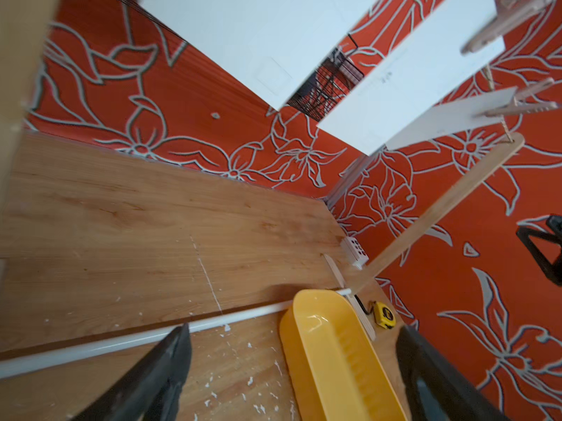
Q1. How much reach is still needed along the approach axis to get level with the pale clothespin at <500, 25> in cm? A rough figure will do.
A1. I'd say 15 cm.

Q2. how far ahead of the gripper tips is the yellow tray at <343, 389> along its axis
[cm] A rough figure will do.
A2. 17 cm or so.

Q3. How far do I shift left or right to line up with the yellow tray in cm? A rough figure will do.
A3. 8 cm right, more or less.

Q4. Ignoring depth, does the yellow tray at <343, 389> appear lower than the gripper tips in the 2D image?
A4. Yes.

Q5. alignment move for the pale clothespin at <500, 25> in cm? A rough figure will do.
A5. Roughly 15 cm right and 12 cm up.

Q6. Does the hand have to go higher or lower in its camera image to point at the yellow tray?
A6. Shift down, then it points at the yellow tray.

